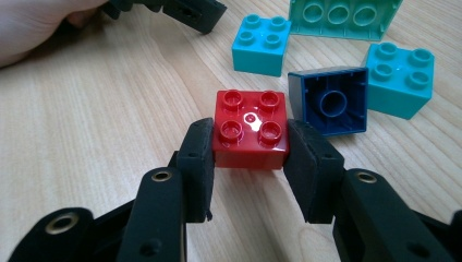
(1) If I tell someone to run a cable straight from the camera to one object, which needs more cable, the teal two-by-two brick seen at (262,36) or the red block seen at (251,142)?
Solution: The teal two-by-two brick.
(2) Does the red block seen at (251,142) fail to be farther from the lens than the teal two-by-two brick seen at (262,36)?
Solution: Yes.
